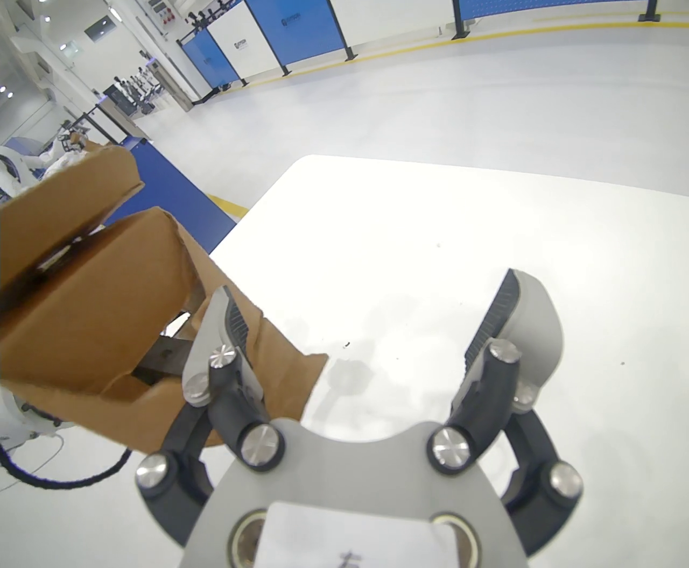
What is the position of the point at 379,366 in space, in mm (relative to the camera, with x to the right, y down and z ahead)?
(36, 124, 338)

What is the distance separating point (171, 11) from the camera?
3.771 metres

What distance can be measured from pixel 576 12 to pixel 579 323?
3130mm

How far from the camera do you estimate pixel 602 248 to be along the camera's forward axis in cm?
31.6

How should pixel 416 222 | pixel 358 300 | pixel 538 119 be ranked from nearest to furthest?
pixel 358 300, pixel 416 222, pixel 538 119

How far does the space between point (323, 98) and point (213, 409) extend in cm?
335.2

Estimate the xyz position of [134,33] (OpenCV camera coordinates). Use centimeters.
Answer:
(-364.1, -394.2, 376.4)

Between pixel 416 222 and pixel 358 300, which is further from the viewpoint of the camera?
pixel 416 222

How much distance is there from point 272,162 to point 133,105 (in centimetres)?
411.2

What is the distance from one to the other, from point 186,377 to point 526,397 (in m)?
0.105

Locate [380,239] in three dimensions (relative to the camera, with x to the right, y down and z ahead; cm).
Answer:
(5.1, -5.7, 46.0)

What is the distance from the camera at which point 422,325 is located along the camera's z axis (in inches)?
13.72

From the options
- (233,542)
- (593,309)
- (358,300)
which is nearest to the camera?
(233,542)

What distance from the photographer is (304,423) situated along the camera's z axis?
0.332 meters

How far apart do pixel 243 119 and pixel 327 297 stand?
3.948 metres

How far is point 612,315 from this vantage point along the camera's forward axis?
0.274 meters

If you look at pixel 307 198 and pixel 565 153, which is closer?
pixel 307 198

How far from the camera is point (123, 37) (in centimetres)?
378.1

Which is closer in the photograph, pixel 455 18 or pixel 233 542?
pixel 233 542

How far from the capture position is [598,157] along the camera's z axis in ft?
3.822

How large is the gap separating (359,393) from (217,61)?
576.8cm

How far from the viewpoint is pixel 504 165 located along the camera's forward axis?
4.425 feet

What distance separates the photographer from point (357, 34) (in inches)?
116.16
